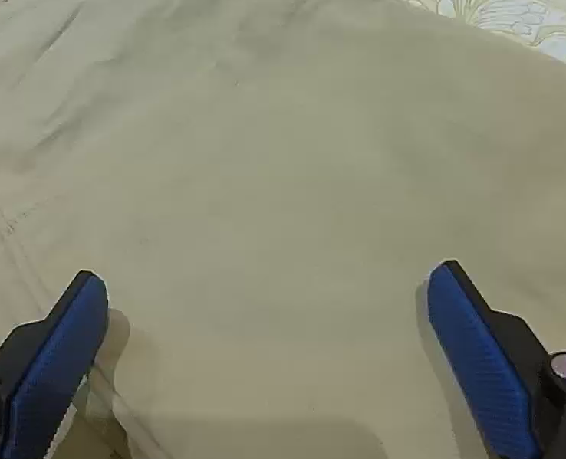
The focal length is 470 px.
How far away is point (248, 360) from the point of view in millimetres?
119

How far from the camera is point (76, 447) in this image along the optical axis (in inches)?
4.26

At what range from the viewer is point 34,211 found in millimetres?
161

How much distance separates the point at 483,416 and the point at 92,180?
5.86 inches

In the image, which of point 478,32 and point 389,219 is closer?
point 389,219

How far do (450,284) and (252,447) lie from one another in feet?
0.20

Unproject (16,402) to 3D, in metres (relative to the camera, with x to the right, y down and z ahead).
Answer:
(-0.045, 0.032, 0.069)

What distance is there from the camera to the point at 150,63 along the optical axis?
0.20 metres

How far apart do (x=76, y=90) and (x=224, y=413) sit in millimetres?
164

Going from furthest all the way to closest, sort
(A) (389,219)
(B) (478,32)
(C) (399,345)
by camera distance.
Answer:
(B) (478,32), (A) (389,219), (C) (399,345)

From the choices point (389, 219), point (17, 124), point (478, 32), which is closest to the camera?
point (389, 219)

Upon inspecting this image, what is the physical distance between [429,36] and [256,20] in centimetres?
8.1

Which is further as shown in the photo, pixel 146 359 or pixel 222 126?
pixel 222 126

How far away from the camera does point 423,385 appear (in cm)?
10.7

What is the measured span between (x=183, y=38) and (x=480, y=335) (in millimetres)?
186

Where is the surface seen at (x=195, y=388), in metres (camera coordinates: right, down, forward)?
(-0.022, 0.041, 0.116)

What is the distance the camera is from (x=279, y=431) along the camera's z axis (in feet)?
0.35

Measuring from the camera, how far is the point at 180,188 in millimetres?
157

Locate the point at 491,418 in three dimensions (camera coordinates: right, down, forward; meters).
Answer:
(0.040, 0.038, 0.080)

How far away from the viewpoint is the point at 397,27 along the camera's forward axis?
177mm

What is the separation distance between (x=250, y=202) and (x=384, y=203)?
42mm

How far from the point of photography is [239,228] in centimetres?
14.4
